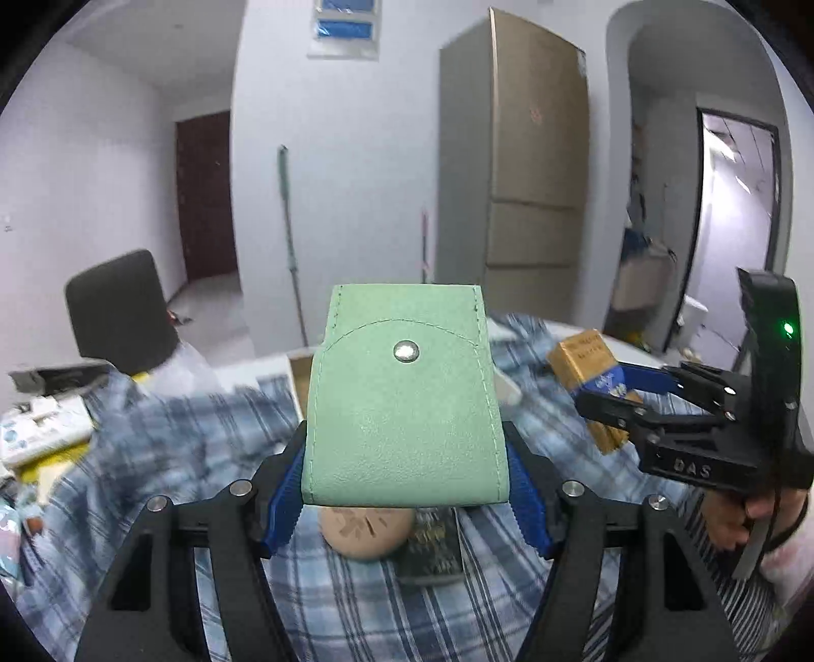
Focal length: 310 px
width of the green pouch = 7 centimetres
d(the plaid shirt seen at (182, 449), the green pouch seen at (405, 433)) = 28 centimetres
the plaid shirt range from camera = 25 centimetres
